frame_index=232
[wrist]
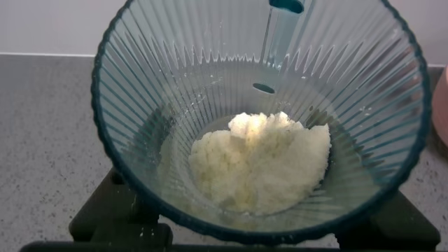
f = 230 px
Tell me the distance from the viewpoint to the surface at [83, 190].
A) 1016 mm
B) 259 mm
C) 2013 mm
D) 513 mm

B

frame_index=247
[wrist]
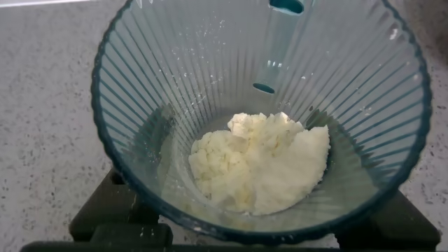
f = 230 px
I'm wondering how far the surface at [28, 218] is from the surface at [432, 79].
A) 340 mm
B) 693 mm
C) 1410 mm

A

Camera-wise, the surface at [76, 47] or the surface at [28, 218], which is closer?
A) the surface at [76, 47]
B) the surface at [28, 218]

B

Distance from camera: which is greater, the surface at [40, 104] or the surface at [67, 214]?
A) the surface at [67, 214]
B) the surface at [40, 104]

B

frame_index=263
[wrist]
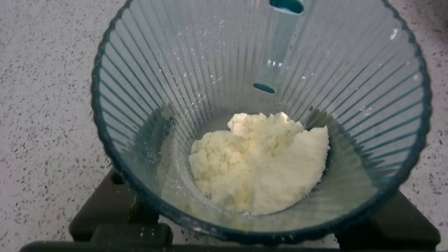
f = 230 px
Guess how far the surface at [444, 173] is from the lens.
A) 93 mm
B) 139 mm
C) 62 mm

B

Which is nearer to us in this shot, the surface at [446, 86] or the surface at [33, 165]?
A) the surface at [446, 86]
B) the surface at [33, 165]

A

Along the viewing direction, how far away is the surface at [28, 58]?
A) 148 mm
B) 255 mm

B

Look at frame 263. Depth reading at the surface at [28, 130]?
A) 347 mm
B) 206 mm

B

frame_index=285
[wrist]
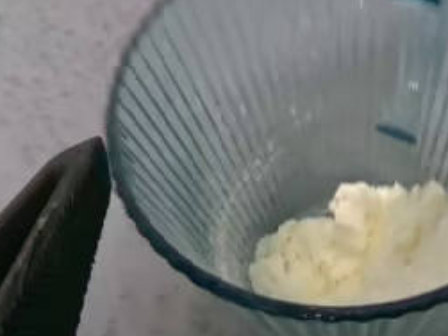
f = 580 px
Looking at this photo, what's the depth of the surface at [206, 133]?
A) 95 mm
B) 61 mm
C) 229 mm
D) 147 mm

D

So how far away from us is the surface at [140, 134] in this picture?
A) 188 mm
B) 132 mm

B

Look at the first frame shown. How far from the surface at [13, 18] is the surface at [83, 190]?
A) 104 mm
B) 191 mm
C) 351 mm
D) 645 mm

C

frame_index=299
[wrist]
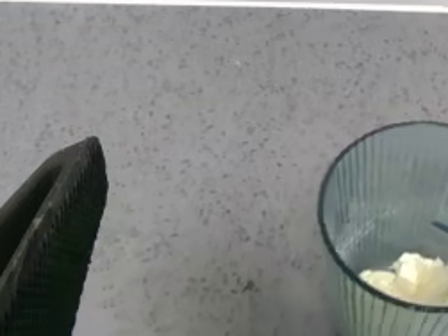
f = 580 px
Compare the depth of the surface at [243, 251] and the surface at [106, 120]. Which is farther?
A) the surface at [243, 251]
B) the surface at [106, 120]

B

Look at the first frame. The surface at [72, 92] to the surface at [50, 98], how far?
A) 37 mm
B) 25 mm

A

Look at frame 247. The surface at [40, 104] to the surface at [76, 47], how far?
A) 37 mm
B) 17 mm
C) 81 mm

C

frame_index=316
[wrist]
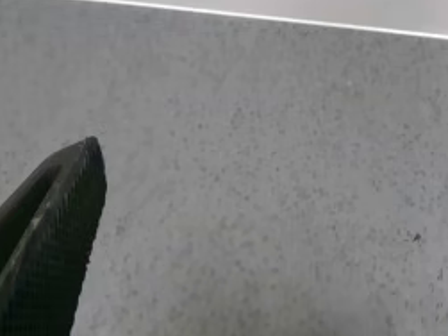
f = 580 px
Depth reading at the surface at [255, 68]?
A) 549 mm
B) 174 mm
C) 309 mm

A

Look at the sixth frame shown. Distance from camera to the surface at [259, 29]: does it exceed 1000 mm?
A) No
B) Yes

A

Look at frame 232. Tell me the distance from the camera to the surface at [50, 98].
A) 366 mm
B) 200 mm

A

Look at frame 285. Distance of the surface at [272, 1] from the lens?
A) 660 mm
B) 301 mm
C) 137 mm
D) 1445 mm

C

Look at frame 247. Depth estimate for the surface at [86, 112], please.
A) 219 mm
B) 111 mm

A

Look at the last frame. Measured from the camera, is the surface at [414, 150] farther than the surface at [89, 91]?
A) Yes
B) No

B

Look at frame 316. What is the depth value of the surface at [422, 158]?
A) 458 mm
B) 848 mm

A

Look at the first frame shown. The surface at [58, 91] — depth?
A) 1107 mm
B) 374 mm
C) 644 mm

B

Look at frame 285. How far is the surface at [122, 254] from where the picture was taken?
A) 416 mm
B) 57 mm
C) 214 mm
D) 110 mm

C

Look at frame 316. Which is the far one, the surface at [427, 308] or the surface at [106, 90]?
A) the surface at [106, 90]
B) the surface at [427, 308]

A

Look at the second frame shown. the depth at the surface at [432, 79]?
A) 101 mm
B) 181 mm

B

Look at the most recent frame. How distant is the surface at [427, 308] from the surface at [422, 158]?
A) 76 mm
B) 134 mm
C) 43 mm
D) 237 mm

B

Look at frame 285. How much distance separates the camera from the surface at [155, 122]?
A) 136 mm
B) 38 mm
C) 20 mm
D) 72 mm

A

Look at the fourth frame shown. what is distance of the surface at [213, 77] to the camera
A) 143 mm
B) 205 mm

A

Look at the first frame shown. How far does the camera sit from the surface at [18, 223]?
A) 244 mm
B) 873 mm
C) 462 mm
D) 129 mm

A

